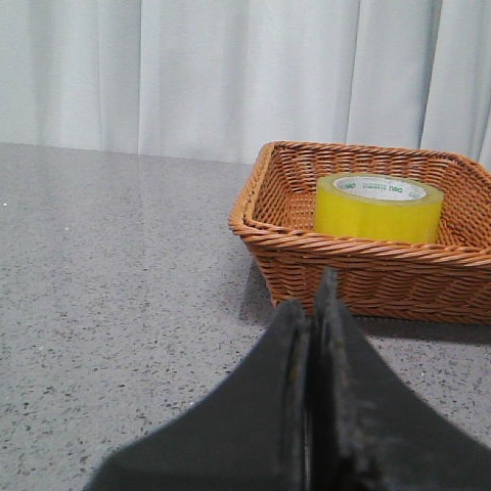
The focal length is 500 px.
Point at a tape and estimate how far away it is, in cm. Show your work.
Location: (362, 205)
Opposite edges: (316, 201), (440, 212)
Span in pixels = √((440 − 316)² + (212 − 201)²) = 124 px
Actual span ≈ 10.4 cm
Distance from the camera = focal length × actual span ÷ span in pixels = 500 × 10.4 ÷ 124 = 41.9 cm
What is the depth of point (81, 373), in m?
0.27
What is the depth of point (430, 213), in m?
0.41
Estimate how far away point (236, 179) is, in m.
0.69
